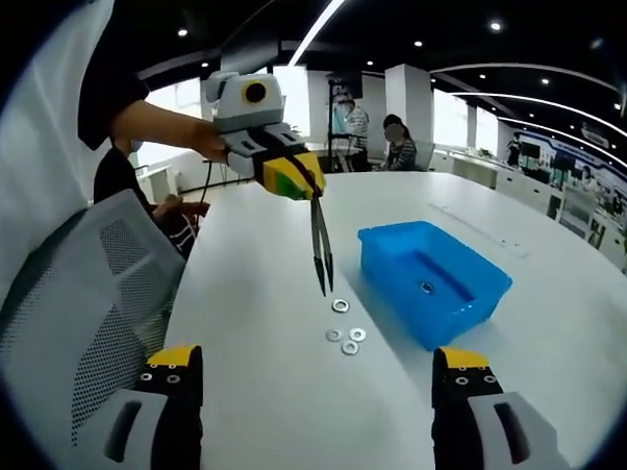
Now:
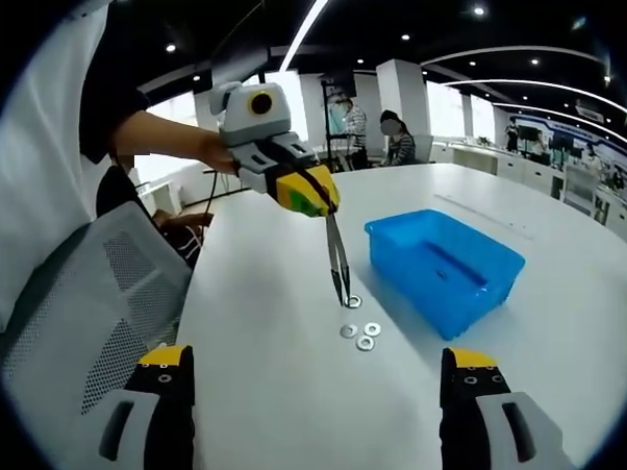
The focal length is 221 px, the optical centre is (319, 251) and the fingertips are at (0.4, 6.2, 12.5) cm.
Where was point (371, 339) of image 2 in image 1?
[356, 344]
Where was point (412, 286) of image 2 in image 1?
[400, 296]
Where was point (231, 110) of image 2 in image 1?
[226, 98]
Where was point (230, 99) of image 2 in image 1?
[226, 87]
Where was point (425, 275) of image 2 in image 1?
[413, 287]
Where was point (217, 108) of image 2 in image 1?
[213, 96]
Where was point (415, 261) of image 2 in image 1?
[404, 271]
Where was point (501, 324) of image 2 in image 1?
[484, 340]
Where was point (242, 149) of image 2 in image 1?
[233, 135]
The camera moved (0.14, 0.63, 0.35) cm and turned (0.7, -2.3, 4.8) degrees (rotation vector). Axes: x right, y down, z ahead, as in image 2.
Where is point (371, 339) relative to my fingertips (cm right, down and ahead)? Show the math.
In image 1: (356, 344)
Lens distortion: small
Corrected for the turn = (356, 344) rotated by (-0.7, 2.3, -4.8) degrees = (373, 344)
Shift in y = 344 − 339 = 5 px, too small to triangulate
Estimated depth ≈ 18.0 cm
Right of the camera ≈ 4.6 cm
Down from the camera ≈ 7.7 cm
From the fingertips = (right, down, depth) − fingertips = (4.6, 7.7, 18.0) − (0.4, 6.2, 12.5) = (4.2, 1.5, 5.5) cm
If I closed now, would that point be between the fingertips? no
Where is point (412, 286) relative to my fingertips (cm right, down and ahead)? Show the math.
In image 1: (400, 296)
Lens distortion: small
Corrected for the turn = (400, 296) rotated by (-0.7, 2.3, -4.8) degrees = (414, 292)
Shift in y = 292 − 286 = 6 px, too small to triangulate
Estimated depth ≈ 20.0 cm
Right of the camera ≈ 9.1 cm
Down from the camera ≈ 3.4 cm
From the fingertips = (right, down, depth) − fingertips = (9.1, 3.4, 20.0) − (0.4, 6.2, 12.5) = (8.7, -2.8, 7.5) cm
If I closed now, would that point be between the fingertips? no
